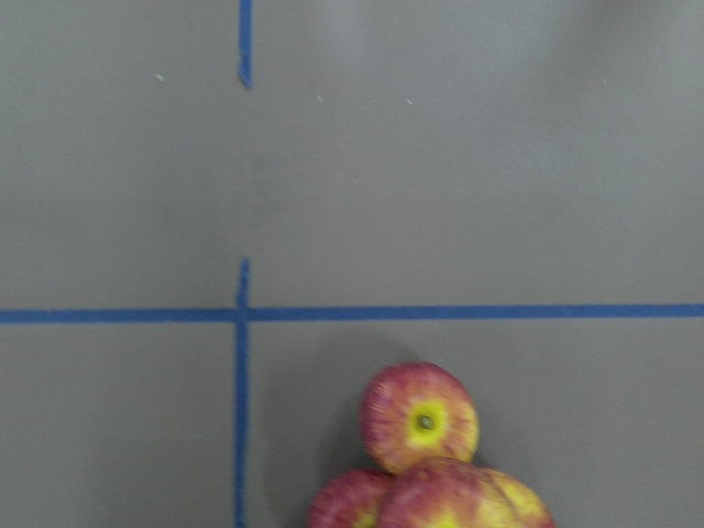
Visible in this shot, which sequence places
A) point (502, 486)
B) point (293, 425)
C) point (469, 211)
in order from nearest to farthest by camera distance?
point (502, 486) → point (293, 425) → point (469, 211)

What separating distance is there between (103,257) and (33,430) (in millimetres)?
123

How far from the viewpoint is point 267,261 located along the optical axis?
366mm

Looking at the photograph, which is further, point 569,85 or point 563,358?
point 569,85

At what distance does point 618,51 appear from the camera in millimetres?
409

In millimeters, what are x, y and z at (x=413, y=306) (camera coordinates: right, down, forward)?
(44, 29, 365)

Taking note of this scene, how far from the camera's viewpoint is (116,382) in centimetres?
34.6

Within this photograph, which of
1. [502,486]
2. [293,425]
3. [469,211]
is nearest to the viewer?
[502,486]

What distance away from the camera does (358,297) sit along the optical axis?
1.195 feet

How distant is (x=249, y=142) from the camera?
38.1 centimetres

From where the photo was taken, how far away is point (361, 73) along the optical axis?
0.395 m

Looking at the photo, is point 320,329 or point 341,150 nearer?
point 320,329

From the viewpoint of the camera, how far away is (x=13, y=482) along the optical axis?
13.06 inches

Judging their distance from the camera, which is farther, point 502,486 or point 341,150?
point 341,150

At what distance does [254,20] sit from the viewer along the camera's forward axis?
0.397 meters

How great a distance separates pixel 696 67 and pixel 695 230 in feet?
0.450

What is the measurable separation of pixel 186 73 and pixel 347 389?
26.5 cm

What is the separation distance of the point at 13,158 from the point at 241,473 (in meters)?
0.280

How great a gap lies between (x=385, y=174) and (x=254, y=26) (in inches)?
6.11

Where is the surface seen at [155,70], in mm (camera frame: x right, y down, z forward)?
(-149, -148, 388)

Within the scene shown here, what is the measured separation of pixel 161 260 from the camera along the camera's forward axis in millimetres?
363

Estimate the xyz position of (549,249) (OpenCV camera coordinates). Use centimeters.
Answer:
(14.6, -1.3, 37.7)

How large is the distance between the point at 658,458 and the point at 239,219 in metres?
0.340
